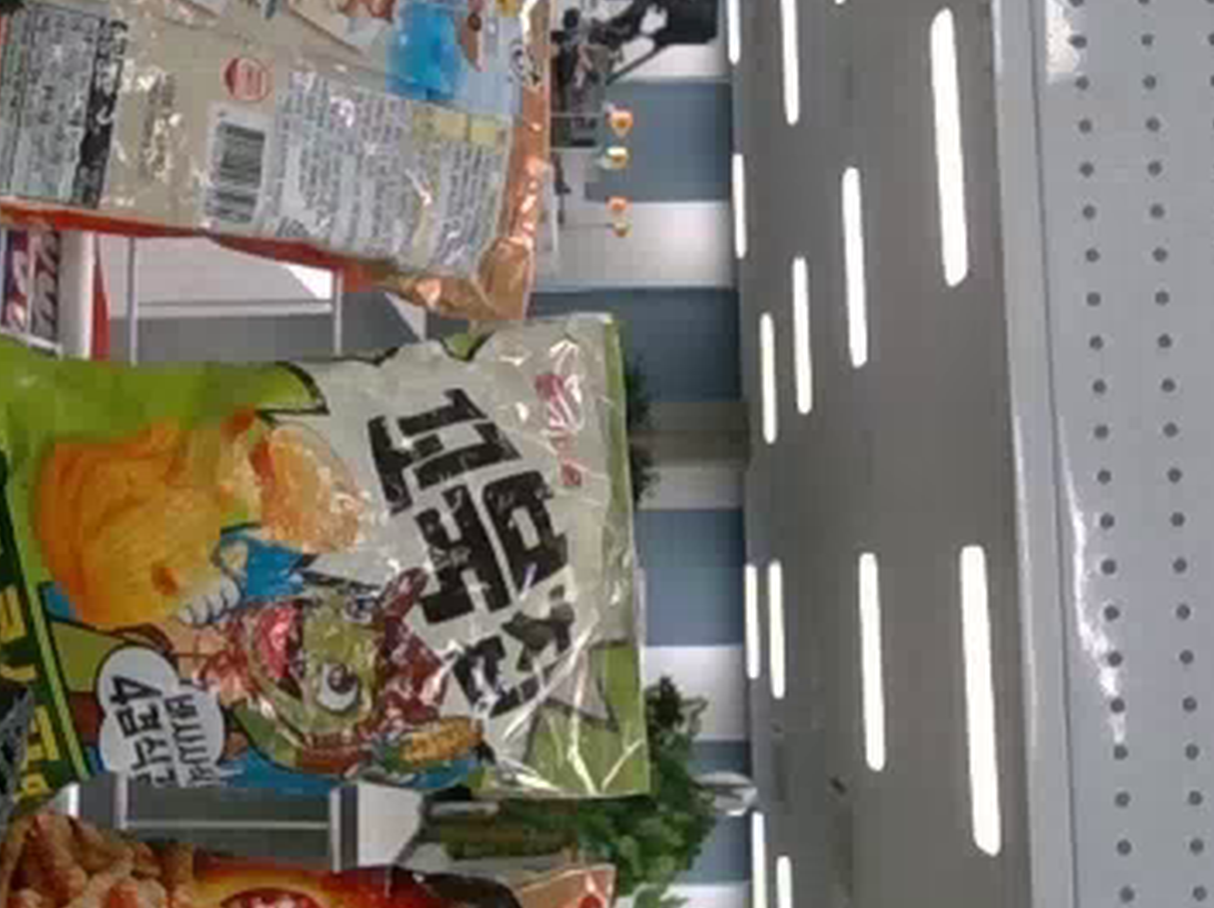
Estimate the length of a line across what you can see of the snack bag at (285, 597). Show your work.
Real size ~ 13.4 cm
Endpoints: (278, 367), (291, 787)
Size in pixels = sqrt((291 - 278)**2 + (787 - 367)**2) = 420 px
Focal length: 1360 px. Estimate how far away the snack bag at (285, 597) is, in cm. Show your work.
Distance = focal length * real size / size in pixels = 1360 * 13.4 / 420 = 43.4 cm
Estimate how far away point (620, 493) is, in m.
0.473
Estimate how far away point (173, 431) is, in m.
0.435
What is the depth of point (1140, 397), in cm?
47.6
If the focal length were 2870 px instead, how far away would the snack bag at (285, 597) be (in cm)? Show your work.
Distance = focal length * real size / size in pixels = 2870 * 13.4 / 420 = 91.6 cm
